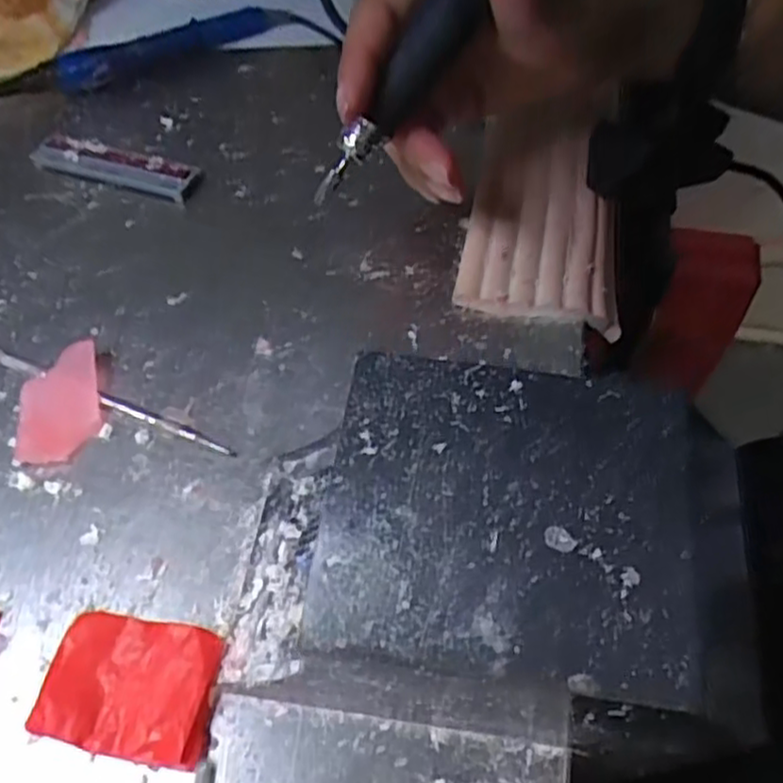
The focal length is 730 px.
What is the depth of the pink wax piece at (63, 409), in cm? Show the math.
Endpoints: (64, 349), (64, 461)
True size: about 4.5 cm
Size in the image = 461 - 349 = 112 px
Distance from the camera = focal length * true size / size in the image = 730 * 4.5 / 112 = 29.3 cm
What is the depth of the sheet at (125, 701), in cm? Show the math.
Endpoints: (43, 681), (211, 714)
True size: about 5.5 cm
Size in the image = sqrt((211 - 43)^2 + (714 - 681)^2) = 171 px
Distance from the camera = focal length * true size / size in the image = 730 * 5.5 / 171 = 23.5 cm
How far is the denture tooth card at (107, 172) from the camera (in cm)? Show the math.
Endpoints: (38, 146), (193, 186)
True size: about 8.1 cm
Size in the image = sqrt((193 - 38)^2 + (186 - 146)^2) = 160 px
Distance from the camera = focal length * true size / size in the image = 730 * 8.1 / 160 = 37.0 cm
